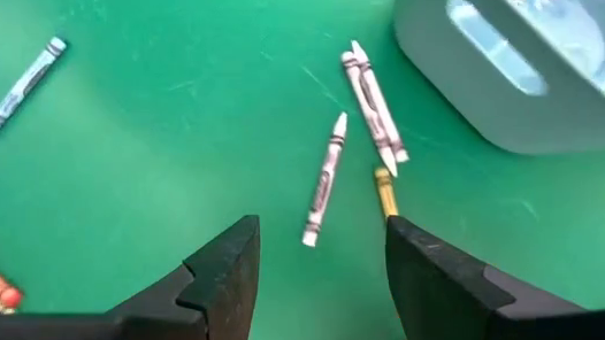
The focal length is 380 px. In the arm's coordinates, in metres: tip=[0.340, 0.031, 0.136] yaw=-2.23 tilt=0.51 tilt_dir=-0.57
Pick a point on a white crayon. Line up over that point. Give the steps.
White crayon: pixel (321, 199)
Where the gripper would land: (320, 235)
Error right in the image ~ 0.001 m
Error up in the image ~ 0.023 m
Image right, in the arm's axes = (cos(yaw), sin(yaw)) = (cos(-2.23), sin(-2.23)) = (-0.612, -0.790)
Image up, in the arm's axes = (-sin(yaw), cos(yaw)) = (0.790, -0.612)
Move = error right * image right + error up * image up = 0.001 * (-0.612, -0.790) + 0.023 * (0.790, -0.612) = (0.018, -0.015) m
New position = tip + move = (0.340, 0.031) + (0.018, -0.015) = (0.358, 0.016) m
Length of the move = sqrt(0.018**2 + (-0.015)**2) = 0.023 m
Lined up to begin with (within 0.02 m)? 0.023 >= 0.02, so no
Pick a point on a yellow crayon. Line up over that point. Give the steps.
Yellow crayon: pixel (382, 174)
Where the gripper would land: (320, 235)
Error right in the image ~ 0.041 m
Error up in the image ~ 0.040 m
Image right, in the arm's axes = (cos(yaw), sin(yaw)) = (cos(-2.23), sin(-2.23)) = (-0.612, -0.790)
Image up, in the arm's axes = (-sin(yaw), cos(yaw)) = (0.790, -0.612)
Move = error right * image right + error up * image up = 0.041 * (-0.612, -0.790) + 0.040 * (0.790, -0.612) = (0.007, -0.057) m
New position = tip + move = (0.340, 0.031) + (0.007, -0.057) = (0.347, -0.026) m
Length of the move = sqrt(0.007**2 + (-0.057)**2) = 0.057 m
Lined up to begin with (within 0.02 m)? 0.057 >= 0.02, so no
